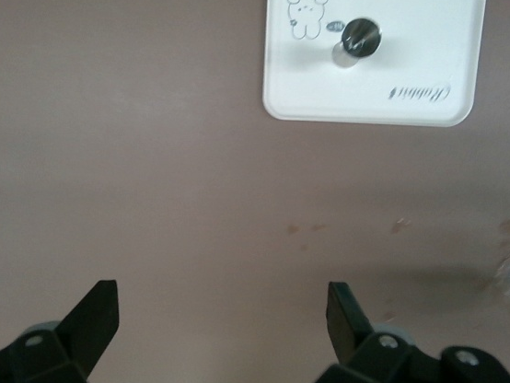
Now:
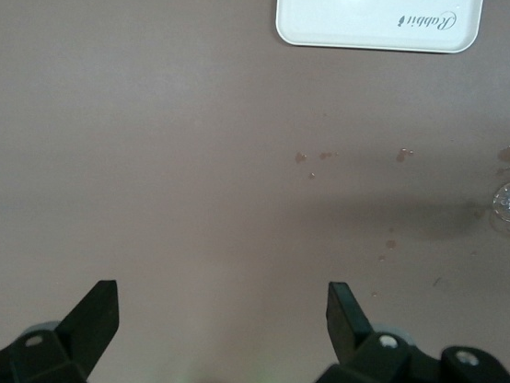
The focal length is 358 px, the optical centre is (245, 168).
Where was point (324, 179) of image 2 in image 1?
[317, 250]
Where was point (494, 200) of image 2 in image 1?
[498, 273]
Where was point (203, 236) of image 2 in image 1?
[197, 305]
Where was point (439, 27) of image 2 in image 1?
[432, 98]
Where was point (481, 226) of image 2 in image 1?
[485, 300]
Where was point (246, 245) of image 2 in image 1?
[239, 315]
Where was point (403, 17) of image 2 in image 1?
[395, 88]
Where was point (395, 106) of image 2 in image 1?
[388, 178]
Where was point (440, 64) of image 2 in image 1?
[435, 136]
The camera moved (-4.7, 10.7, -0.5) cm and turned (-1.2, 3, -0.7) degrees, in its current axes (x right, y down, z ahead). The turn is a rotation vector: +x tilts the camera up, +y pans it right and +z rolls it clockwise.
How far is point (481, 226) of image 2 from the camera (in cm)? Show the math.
Match in image 1: (485, 300)
Lens distortion: small
With the camera's turn undone = (485, 300) rotated by (1.2, -3, 0.7) degrees = (456, 290)
Disparity in y = 290 - 226 = 64 px
Pixels from centre = 290 - 168 = 122 px
Depth = (focal length * move down - pixels from centre * move ahead) / disparity = (358 * 10.7 - 122 * (-0.5)) / 64 = (3830.6 - (-61)) / 64 = 3891.6 / 64 = 60.8 cm
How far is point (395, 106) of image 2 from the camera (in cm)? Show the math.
Match in image 1: (388, 178)
Lens distortion: small
With the camera's turn undone = (388, 178) rotated by (1.2, -3, 0.7) degrees = (367, 172)
Disparity in y = 172 - 106 = 66 px
Pixels from centre = 172 - 168 = 4 px
Depth = (focal length * move down - pixels from centre * move ahead) / disparity = (358 * 10.7 - 4 * (-0.5)) / 66 = (3830.6 - (-2)) / 66 = 3832.6 / 66 = 58.1 cm
